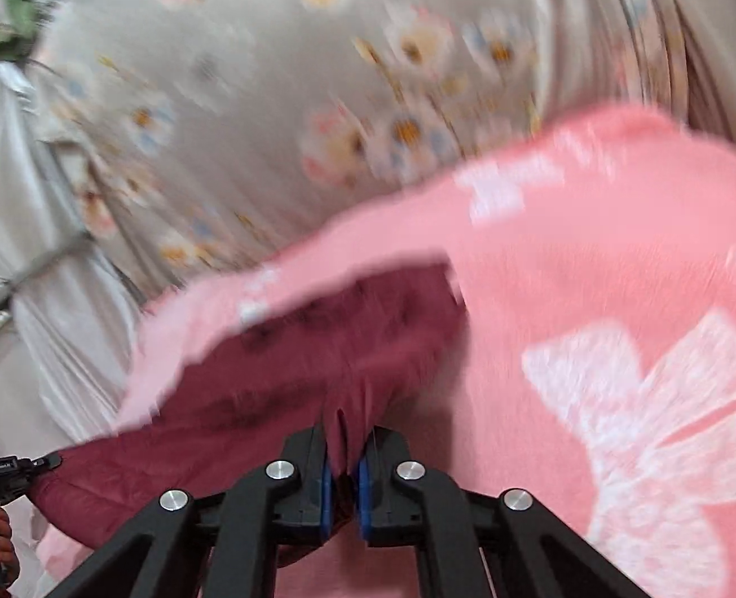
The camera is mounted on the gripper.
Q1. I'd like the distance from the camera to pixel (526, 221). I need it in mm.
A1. I'd estimate 499 millimetres.

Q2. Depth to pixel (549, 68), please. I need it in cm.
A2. It's 57.2 centimetres away.

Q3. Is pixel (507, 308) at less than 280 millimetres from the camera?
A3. no

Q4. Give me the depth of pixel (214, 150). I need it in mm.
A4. Its depth is about 722 millimetres.

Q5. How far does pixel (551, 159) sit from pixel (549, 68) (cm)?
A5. About 22.4 centimetres, straight-line.

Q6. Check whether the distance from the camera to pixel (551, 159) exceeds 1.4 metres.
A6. no

